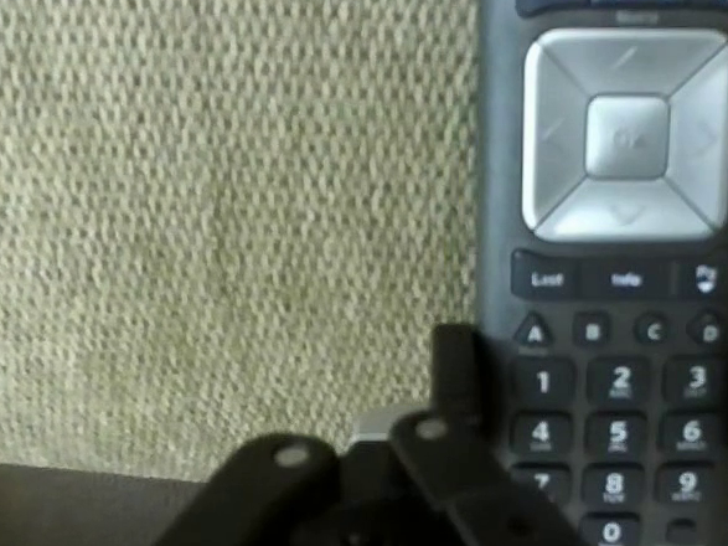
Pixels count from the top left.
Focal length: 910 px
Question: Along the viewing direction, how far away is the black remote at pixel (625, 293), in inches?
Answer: Close to 6.1 in.

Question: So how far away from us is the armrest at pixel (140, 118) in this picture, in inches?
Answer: I'd say 7.3 in.

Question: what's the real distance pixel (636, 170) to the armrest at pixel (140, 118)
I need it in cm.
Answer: approx 9.7 cm

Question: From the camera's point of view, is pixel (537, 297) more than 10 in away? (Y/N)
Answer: N

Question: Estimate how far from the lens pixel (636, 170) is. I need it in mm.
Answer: Depth: 149 mm.

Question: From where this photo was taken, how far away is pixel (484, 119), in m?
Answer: That's 0.156 m.

